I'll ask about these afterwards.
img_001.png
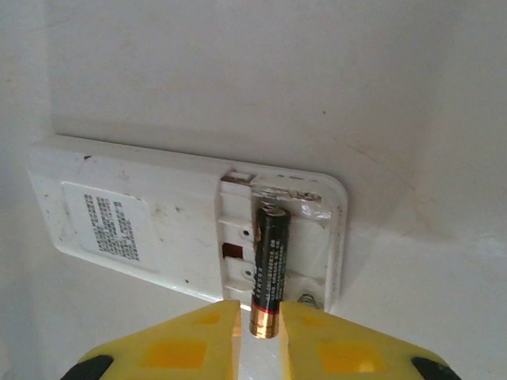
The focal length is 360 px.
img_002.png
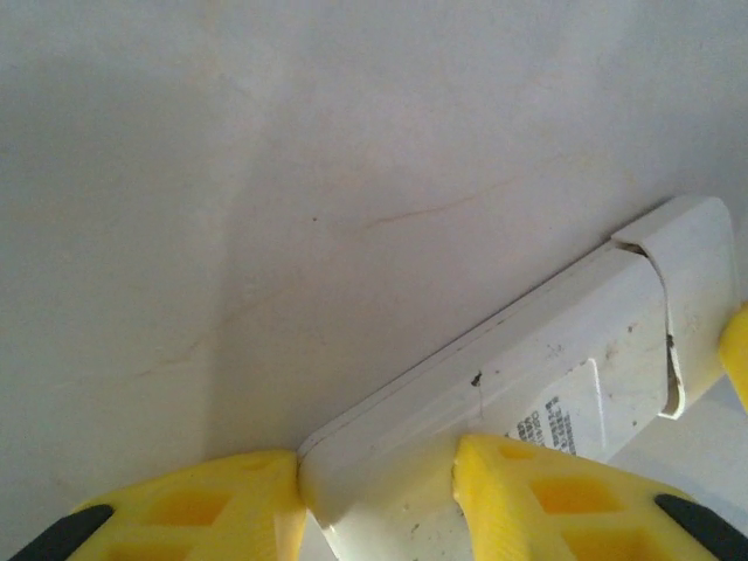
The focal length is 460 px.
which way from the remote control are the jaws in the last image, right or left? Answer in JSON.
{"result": "left"}
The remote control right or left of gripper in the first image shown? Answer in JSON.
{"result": "left"}
